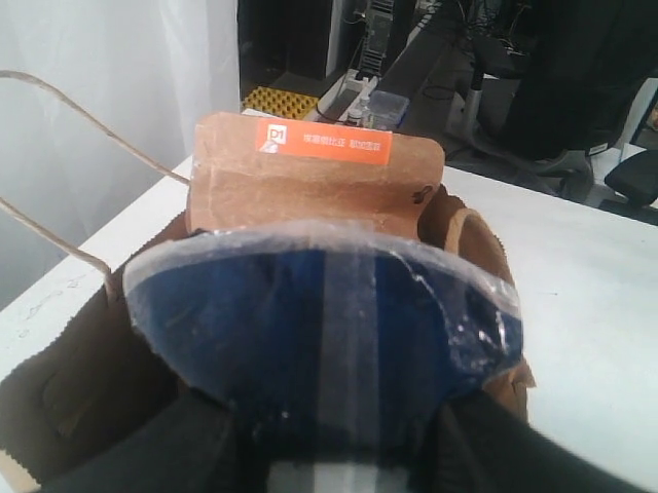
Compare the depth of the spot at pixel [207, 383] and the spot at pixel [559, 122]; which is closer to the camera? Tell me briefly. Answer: The spot at pixel [207, 383].
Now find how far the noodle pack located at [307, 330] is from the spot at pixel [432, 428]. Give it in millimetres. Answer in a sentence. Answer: My estimate is 24 mm.
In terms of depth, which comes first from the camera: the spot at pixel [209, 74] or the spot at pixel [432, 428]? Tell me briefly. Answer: The spot at pixel [432, 428], it seems.
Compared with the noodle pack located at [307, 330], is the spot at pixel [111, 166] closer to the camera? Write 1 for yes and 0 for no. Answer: 0
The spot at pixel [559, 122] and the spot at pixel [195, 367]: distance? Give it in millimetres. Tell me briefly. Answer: Just about 1684 mm.
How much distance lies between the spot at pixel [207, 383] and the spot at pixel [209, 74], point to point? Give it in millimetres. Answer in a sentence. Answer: I'd say 908 mm.
